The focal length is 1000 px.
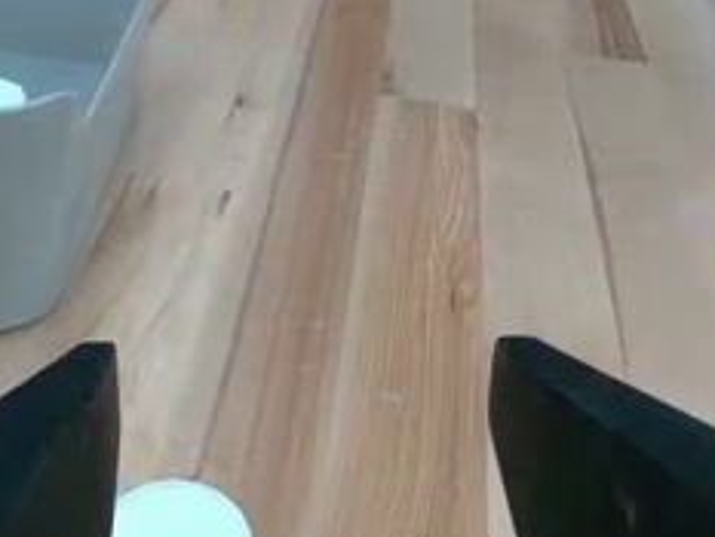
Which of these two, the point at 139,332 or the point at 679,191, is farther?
the point at 679,191

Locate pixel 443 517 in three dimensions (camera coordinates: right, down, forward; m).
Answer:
(0.022, 0.066, 0.275)

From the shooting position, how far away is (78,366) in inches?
3.77

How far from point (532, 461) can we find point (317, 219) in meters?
0.279

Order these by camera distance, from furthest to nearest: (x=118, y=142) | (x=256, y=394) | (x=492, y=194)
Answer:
1. (x=492, y=194)
2. (x=118, y=142)
3. (x=256, y=394)

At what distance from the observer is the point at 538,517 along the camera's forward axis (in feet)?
0.319

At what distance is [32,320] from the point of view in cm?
29.9

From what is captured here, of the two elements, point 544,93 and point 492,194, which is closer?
point 492,194

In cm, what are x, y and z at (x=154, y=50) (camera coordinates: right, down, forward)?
(-9.7, -10.4, 46.0)

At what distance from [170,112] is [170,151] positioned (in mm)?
32

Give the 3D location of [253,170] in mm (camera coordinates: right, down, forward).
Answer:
(-43, -39, 393)

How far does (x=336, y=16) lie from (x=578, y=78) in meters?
0.127

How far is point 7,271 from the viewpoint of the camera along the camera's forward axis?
0.280m

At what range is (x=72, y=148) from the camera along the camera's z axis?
0.265 m

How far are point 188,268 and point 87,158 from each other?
61mm

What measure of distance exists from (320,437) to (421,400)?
0.119ft

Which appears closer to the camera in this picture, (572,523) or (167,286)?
(572,523)

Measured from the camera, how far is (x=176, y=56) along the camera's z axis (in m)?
0.460

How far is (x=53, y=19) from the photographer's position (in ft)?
1.390

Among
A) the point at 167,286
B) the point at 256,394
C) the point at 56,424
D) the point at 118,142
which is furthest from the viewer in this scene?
the point at 118,142

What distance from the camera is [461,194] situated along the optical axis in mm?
403

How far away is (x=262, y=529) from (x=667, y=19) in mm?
433

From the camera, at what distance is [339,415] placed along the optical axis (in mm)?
297
